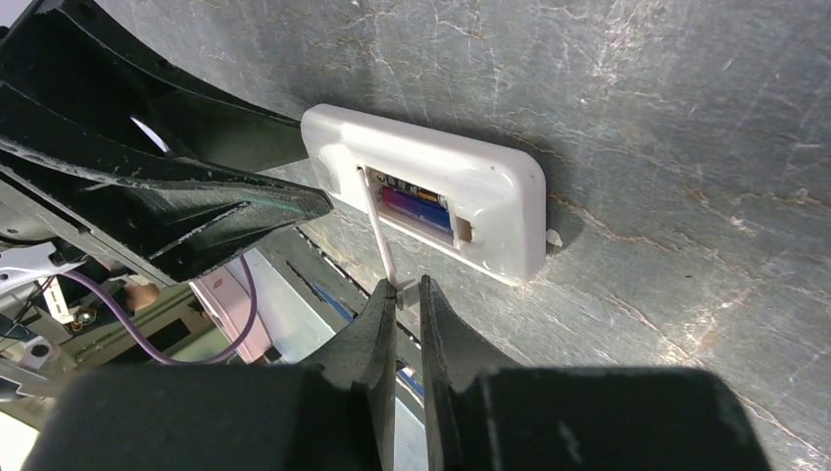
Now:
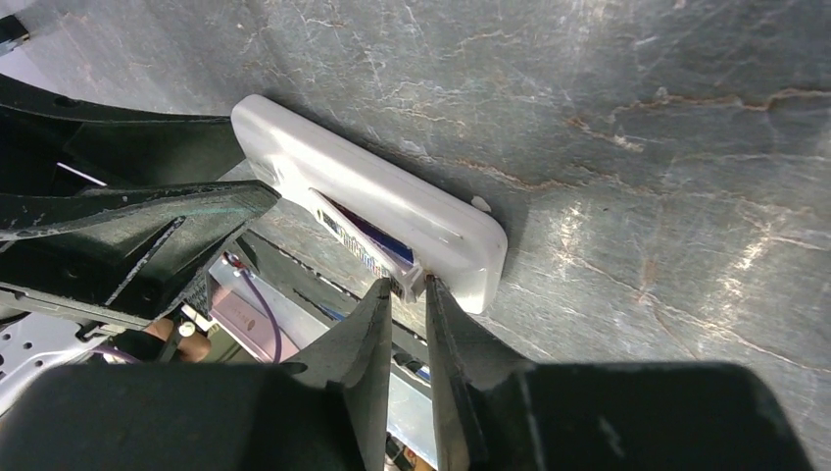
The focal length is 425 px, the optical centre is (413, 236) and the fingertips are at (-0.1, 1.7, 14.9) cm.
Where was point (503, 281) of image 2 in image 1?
[542, 311]
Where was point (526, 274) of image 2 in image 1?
[571, 311]
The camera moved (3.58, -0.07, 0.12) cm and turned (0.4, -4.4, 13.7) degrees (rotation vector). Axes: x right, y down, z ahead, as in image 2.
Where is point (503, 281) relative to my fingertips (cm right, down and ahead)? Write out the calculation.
Same point in image 1: (542, 311)
Lens distortion: small
With the camera's turn undone = (542, 311) rotated by (-0.4, 4.4, -13.7) degrees = (593, 279)
Parallax in x = 593 - 503 = 90 px
Pixels from centre = 593 - 413 = 180 px
Depth = (focal length * move right - pixels from centre * move ahead) / parallax = (425 * 3.58 - 180 * 0.12) / 90 = (1521.5 - 21.6) / 90 = 1499.9 / 90 = 16.7 cm
Right of the camera = (x - centre x) * depth / focal length = (503 - 413) * 16.7 / 425 = 3.5 cm
Down from the camera = (y - centre y) * depth / focal length = (281 - 236) * 16.7 / 425 = 1.8 cm
From the fingertips = (right, down, depth) - fingertips = (3.5, 1.8, 16.7) - (-0.1, 1.7, 14.9) = (3.6, 0.1, 1.8) cm
Between the fingers? maybe
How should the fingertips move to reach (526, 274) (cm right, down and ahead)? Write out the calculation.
Same point in image 1: (571, 311)
Lens distortion: small
With the camera's turn undone = (571, 311) rotated by (-0.4, 4.4, -13.7) degrees = (624, 272)
Parallax in x = 624 - 526 = 98 px
Pixels from centre = 624 - 413 = 211 px
Depth = (focal length * move right - pixels from centre * move ahead) / parallax = (425 * 3.58 - 211 * 0.12) / 98 = (1521.5 - 25.32) / 98 = 1496.18 / 98 = 15.3 cm
Right of the camera = (x - centre x) * depth / focal length = (526 - 413) * 15.3 / 425 = 4.1 cm
Down from the camera = (y - centre y) * depth / focal length = (274 - 236) * 15.3 / 425 = 1.4 cm
From the fingertips = (right, down, depth) - fingertips = (4.1, 1.4, 15.3) - (-0.1, 1.7, 14.9) = (4.2, -0.3, 0.4) cm
Between the fingers? maybe
